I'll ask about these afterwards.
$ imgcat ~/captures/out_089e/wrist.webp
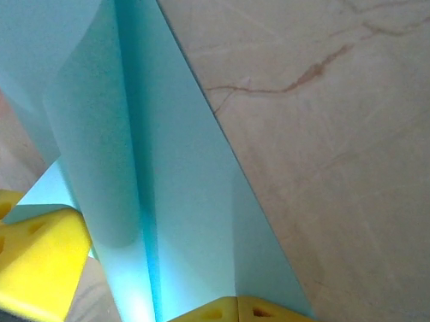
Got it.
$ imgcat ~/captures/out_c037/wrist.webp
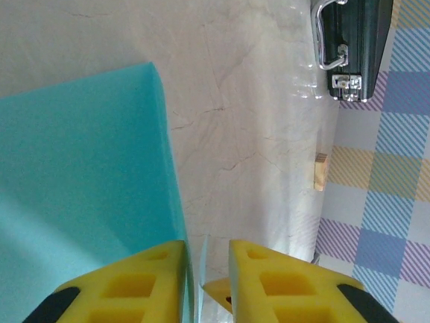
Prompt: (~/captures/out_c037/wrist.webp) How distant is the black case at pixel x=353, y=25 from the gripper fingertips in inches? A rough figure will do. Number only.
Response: 15

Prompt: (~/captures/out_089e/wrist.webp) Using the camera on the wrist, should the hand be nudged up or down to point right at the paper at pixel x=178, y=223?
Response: up

